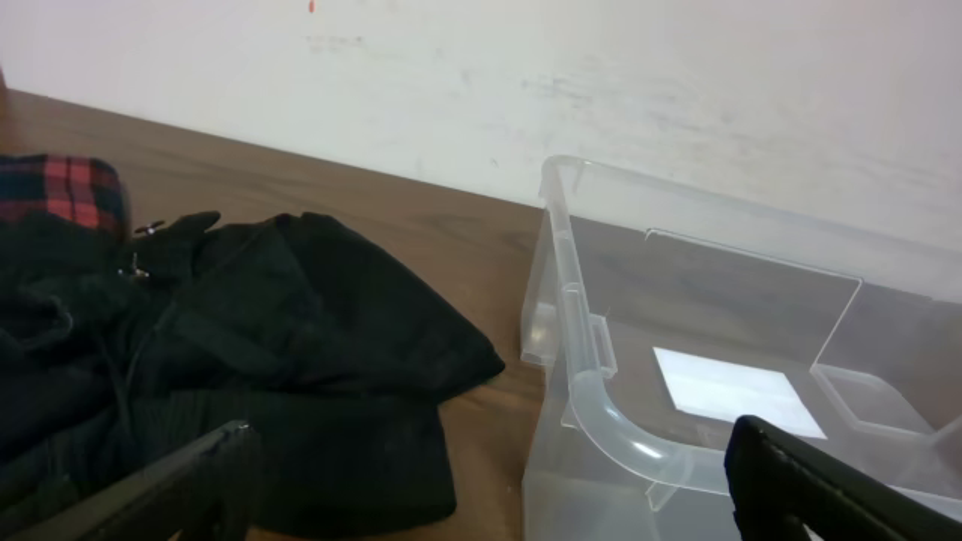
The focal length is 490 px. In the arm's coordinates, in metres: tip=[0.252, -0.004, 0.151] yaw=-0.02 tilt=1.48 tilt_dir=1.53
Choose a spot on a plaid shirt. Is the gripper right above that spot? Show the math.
Plaid shirt: pixel (68, 187)
Spot straight below the gripper: below the image
Gap right in the image ≈ -0.277 m
Gap up in the image ≈ 0.260 m
Image right, in the arm's axes = (cos(yaw), sin(yaw)) = (cos(-0.02), sin(-0.02)) = (1.000, -0.020)
Image up, in the arm's axes = (-sin(yaw), cos(yaw)) = (0.020, 1.000)
Move = gap right × image right + gap up × image up = -0.277 × (1.000, -0.020) + 0.260 × (0.020, 1.000) = (-0.272, 0.266) m
New position = tip + move = (0.252, -0.004) + (-0.272, 0.266) = (-0.020, 0.262) m
Distance to move = √((-0.272)² + 0.266²) = 0.380 m
Lined up (within 0.02 m)? 0.380 ≥ 0.02, so no
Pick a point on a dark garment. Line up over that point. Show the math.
Dark garment: pixel (281, 331)
Spot straight below the gripper: below the image
Gap right in the image ≈ -0.080 m
Gap up in the image ≈ 0.126 m
Image right, in the arm's axes = (cos(yaw), sin(yaw)) = (cos(-0.02), sin(-0.02)) = (1.000, -0.020)
Image up, in the arm's axes = (-sin(yaw), cos(yaw)) = (0.020, 1.000)
Move = gap right × image right + gap up × image up = -0.080 × (1.000, -0.020) + 0.126 × (0.020, 1.000) = (-0.077, 0.128) m
New position = tip + move = (0.252, -0.004) + (-0.077, 0.128) = (0.175, 0.124) m
Distance to move = √((-0.077)² + 0.128²) = 0.149 m
Lined up before moving (within 0.02 m)? 0.149 ≥ 0.02, so no
